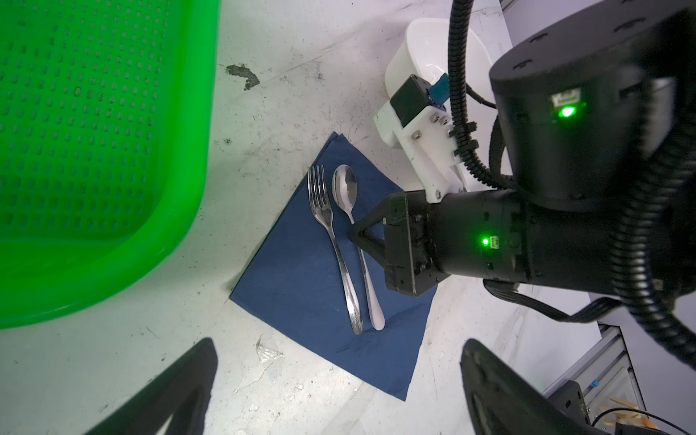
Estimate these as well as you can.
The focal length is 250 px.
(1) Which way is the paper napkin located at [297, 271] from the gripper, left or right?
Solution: left
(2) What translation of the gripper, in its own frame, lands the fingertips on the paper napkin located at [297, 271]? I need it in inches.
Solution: 1.6 left, then 2.5 down, then 5.0 forward
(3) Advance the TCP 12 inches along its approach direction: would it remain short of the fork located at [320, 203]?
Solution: no
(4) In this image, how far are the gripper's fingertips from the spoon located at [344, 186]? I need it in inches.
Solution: 7.4
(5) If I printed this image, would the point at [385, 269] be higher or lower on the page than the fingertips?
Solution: higher
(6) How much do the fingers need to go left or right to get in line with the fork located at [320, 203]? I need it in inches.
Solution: 0.8 left
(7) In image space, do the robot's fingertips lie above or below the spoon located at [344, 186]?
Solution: below
